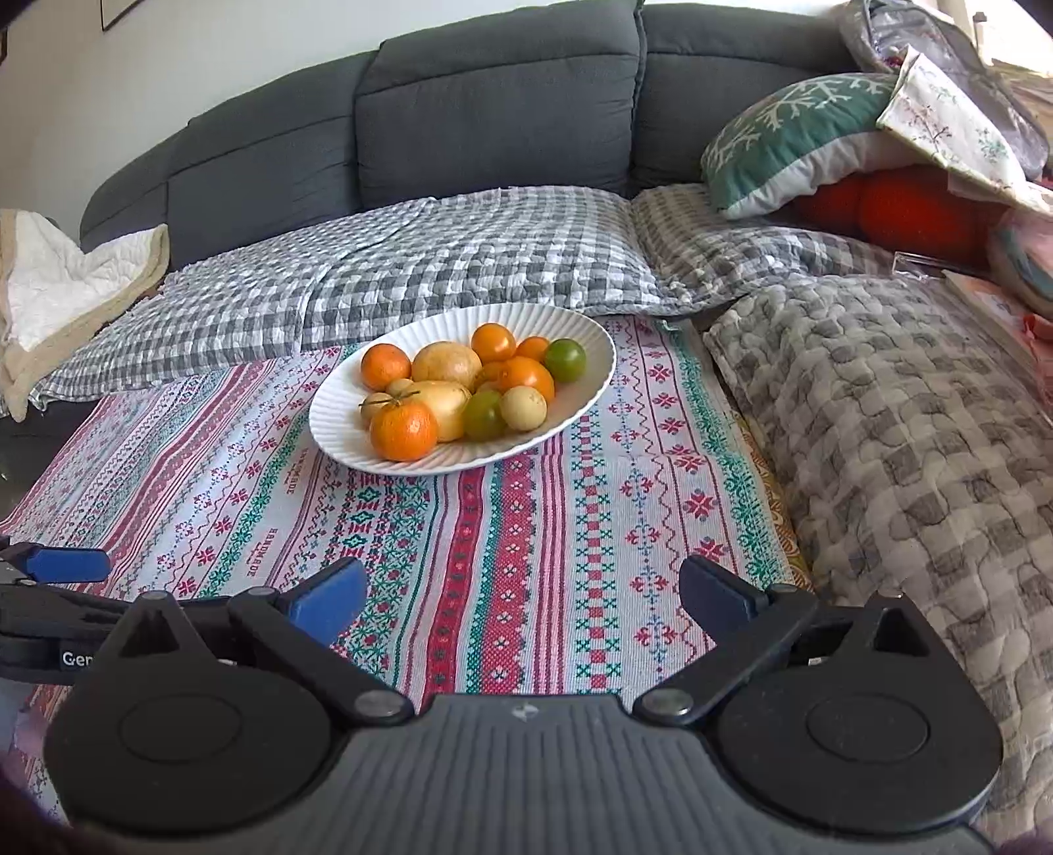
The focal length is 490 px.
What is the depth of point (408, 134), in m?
0.807
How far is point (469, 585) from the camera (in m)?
0.237
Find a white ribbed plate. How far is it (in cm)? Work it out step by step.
Pixel: (337, 431)
Edges: (312, 433), (612, 344)
Size in pixels = sqrt((612 - 312)**2 + (433 - 344)**2) = 313 px
Real size ~ 20.6 cm
Depth = focal length * real size / size in pixels = 490 * 20.6 / 313 = 32.2 cm
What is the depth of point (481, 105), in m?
0.749
